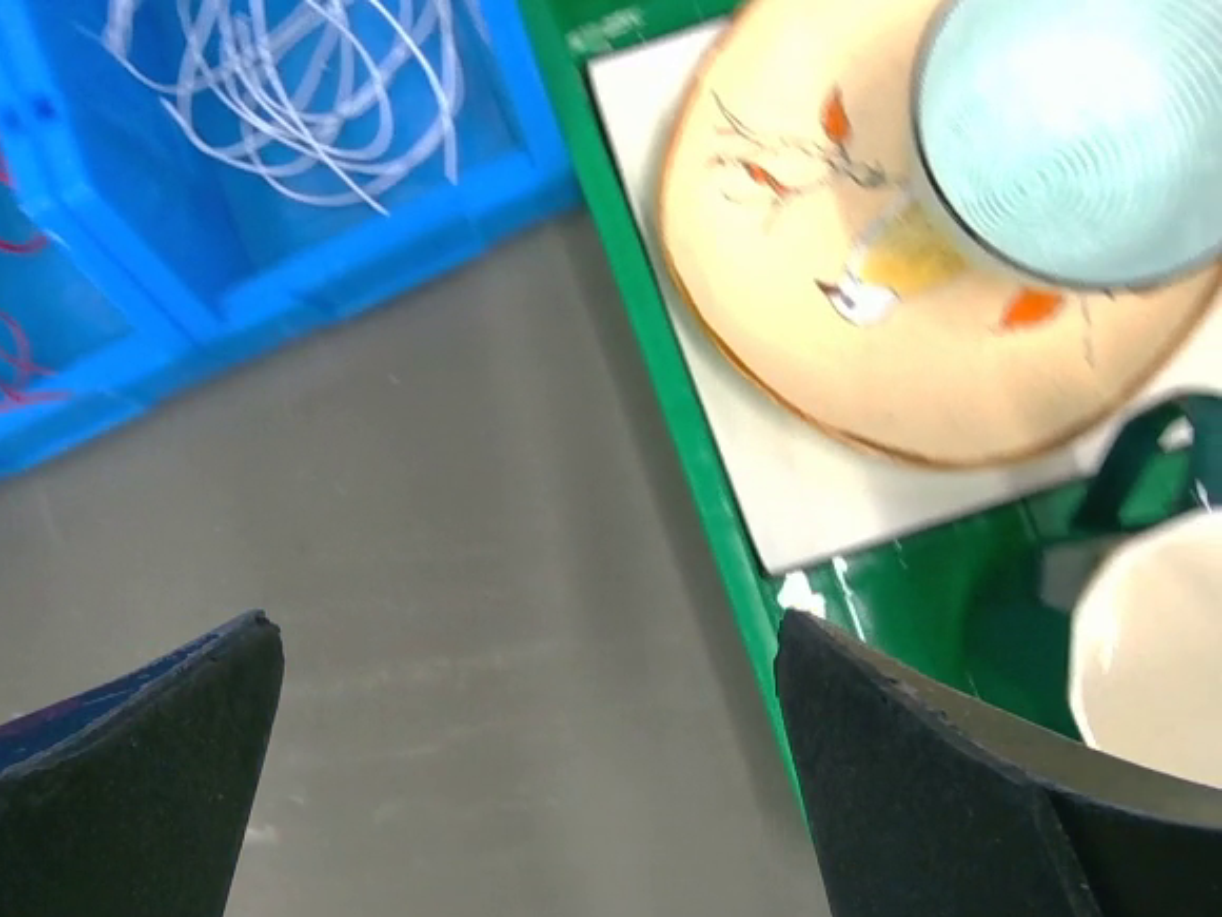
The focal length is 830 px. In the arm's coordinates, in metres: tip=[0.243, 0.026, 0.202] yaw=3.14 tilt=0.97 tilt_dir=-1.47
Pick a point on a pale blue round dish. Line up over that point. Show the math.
Pale blue round dish: at (1075, 127)
Where the gripper would land: (597, 602)
Offset right in the picture: about 0.157 m
Offset up in the picture: about 0.151 m
Picture right, in the arm's axes = (cos(yaw), sin(yaw)) = (cos(3.14), sin(3.14)) = (-1.000, 0.002)
Picture up, in the arm's axes = (-sin(yaw), cos(yaw)) = (-0.002, -1.000)
Move = offset right * picture right + offset up * picture up = 0.157 * (-1.000, 0.002) + 0.151 * (-0.002, -1.000) = (-0.157, -0.151) m
Goal = tip + move = (0.243, 0.026) + (-0.157, -0.151) = (0.086, -0.125) m
Distance to move = sqrt((-0.157)^2 + (-0.151)^2) = 0.218 m
Lined up to begin with (within 0.02 m)? 0.218 >= 0.02, so no
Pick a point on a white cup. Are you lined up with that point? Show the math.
White cup: at (1159, 635)
Where the gripper would land: (597, 602)
Offset right in the picture: about 0.153 m
Offset up in the picture: about -0.005 m
Picture right, in the arm's axes = (cos(yaw), sin(yaw)) = (cos(3.14), sin(3.14)) = (-1.000, 0.002)
Picture up, in the arm's axes = (-sin(yaw), cos(yaw)) = (-0.002, -1.000)
Move = offset right * picture right + offset up * picture up = 0.153 * (-1.000, 0.002) + (-0.005) * (-0.002, -1.000) = (-0.153, 0.005) m
Goal = tip + move = (0.243, 0.026) + (-0.153, 0.005) = (0.090, 0.031) m
Distance to move = sqrt((-0.153)^2 + 0.005^2) = 0.153 m
Lined up (within 0.02 m)? 0.153 >= 0.02, so no
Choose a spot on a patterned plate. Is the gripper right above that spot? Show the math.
Patterned plate: at (885, 277)
Where the gripper would land: (597, 602)
Offset right in the picture: about 0.110 m
Offset up in the picture: about 0.122 m
Picture right, in the arm's axes = (cos(yaw), sin(yaw)) = (cos(3.14), sin(3.14)) = (-1.000, 0.002)
Picture up, in the arm's axes = (-sin(yaw), cos(yaw)) = (-0.002, -1.000)
Move = offset right * picture right + offset up * picture up = 0.110 * (-1.000, 0.002) + 0.122 * (-0.002, -1.000) = (-0.110, -0.122) m
Goal = tip + move = (0.243, 0.026) + (-0.110, -0.122) = (0.133, -0.096) m
Distance to move = sqrt((-0.110)^2 + (-0.122)^2) = 0.164 m
Lined up (within 0.02 m)? 0.164 >= 0.02, so no
